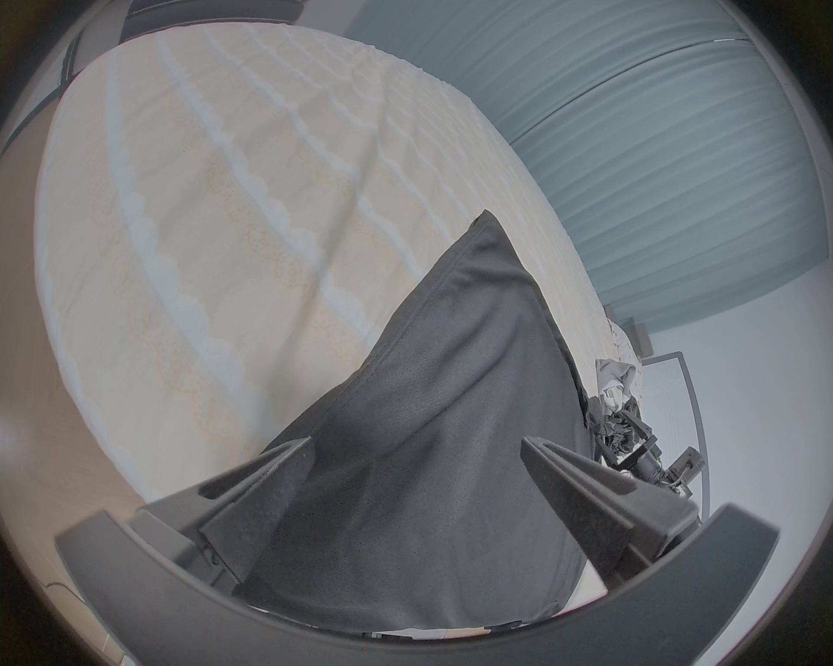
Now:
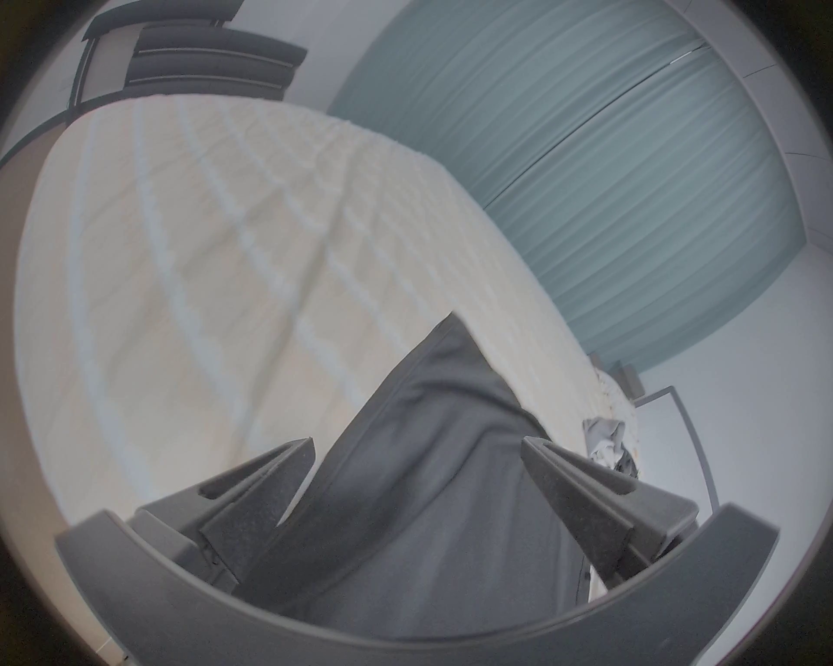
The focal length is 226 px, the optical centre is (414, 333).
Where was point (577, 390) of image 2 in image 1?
[592, 331]
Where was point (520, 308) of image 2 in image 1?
[545, 240]
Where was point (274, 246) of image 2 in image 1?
[329, 135]
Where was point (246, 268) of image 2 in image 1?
[305, 149]
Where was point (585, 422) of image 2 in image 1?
[597, 361]
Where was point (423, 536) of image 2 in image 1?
[475, 412]
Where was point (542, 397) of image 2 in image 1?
[564, 323]
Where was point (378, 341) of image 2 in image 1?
[429, 229]
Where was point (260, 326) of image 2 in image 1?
[325, 196]
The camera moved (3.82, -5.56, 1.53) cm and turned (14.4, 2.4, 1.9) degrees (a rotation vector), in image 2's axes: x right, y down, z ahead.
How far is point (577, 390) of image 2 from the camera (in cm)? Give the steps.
In image 1: (592, 331)
Lens distortion: too large to triangulate
Depth ~ 66.4 cm
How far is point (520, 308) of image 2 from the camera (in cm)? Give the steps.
In image 1: (545, 240)
Lens distortion: too large to triangulate
Depth ~ 60.1 cm
